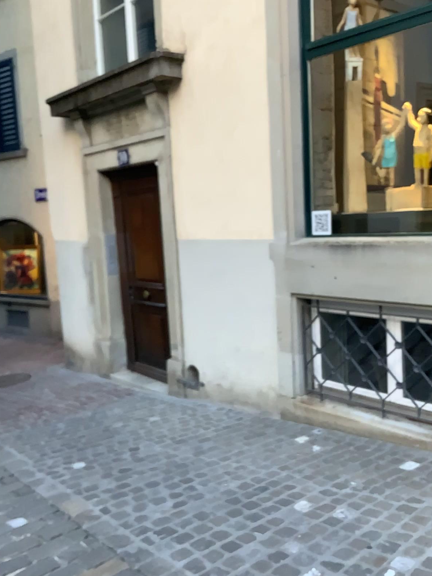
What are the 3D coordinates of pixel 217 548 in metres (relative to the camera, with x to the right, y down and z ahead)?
(0.01, 1.21, 2.72)

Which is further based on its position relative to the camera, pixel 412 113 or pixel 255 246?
pixel 255 246

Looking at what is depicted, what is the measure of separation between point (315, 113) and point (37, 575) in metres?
3.86

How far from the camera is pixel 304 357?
4.53 meters

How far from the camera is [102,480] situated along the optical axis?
3.67 meters

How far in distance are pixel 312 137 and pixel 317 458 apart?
2552 millimetres

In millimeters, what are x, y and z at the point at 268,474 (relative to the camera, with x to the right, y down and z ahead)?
(315, 1114, 3481)

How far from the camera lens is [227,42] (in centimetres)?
465

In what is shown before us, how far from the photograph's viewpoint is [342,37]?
3.97m

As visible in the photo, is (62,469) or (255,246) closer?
(62,469)

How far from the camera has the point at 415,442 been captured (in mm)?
3685

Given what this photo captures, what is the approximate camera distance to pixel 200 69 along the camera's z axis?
4966 millimetres

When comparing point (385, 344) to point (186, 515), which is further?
point (385, 344)

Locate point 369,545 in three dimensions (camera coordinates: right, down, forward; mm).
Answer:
(681, 1143, 2580)

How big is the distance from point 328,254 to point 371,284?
1.37 feet

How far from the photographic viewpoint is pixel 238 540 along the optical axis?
2.77m

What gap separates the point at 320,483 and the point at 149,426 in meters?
1.84

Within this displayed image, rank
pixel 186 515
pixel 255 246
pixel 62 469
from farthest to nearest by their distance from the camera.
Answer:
pixel 255 246
pixel 62 469
pixel 186 515

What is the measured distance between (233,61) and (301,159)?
1020mm

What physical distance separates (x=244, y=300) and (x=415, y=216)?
5.18ft

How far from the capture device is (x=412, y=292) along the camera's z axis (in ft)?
11.8

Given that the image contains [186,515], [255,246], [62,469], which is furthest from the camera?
[255,246]

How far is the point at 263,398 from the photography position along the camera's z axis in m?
4.82
